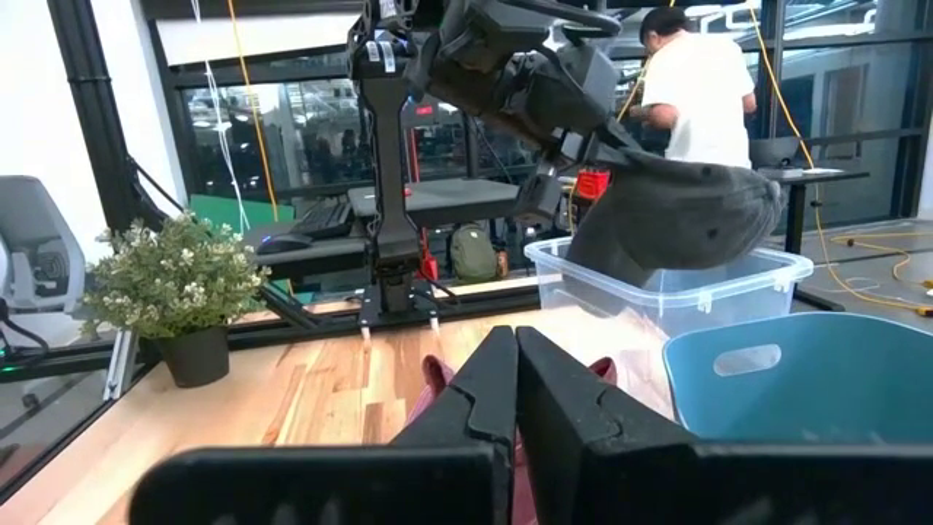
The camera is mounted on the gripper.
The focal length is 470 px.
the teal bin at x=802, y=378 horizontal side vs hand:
right
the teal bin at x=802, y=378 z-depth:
382 mm
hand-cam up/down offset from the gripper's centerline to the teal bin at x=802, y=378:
down 167 mm
